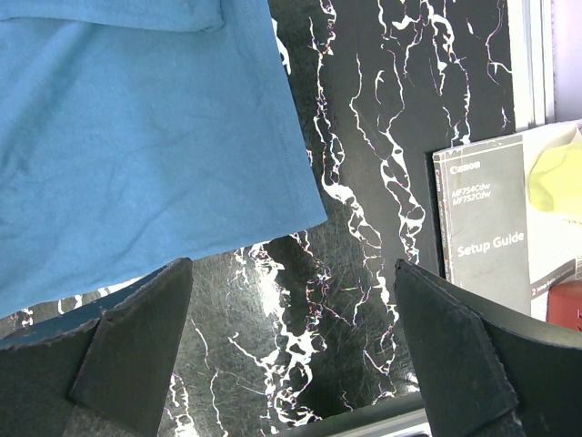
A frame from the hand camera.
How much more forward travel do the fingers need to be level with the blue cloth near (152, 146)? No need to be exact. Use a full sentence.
The forward offset of the blue cloth near (152, 146) from the gripper's fingertips along the tool axis is 6in.
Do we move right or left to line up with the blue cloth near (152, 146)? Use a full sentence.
To reach the blue cloth near (152, 146), the hand has to go left.
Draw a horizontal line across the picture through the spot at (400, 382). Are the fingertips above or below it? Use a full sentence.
In the picture, the fingertips are above the spot at (400, 382).
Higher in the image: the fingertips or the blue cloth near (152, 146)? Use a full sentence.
The blue cloth near (152, 146) is higher in the image.
